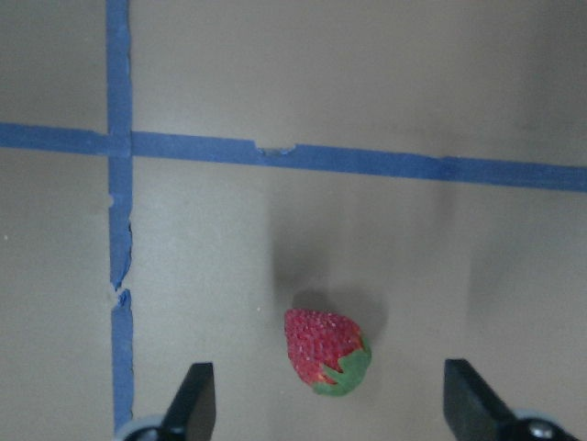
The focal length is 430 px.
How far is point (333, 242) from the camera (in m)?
0.178
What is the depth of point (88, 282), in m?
0.185
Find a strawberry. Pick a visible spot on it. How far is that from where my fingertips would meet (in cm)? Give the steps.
Where the fingertips would meet: pixel (327, 375), depth ≈ 16.0 cm
Strawberry: pixel (328, 351), depth ≈ 16.1 cm
Ahead = object depth − fingertip depth = 16.1 − 16.0 = 0.1 cm
Right of the fingertips ≈ 0.1 cm
Down from the fingertips ≈ -0.9 cm
Total distance = √(ahead² + right² + down²) = √(0.1² + 0.1² + (-0.9)²) = 0.9 cm
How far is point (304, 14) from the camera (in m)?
0.158
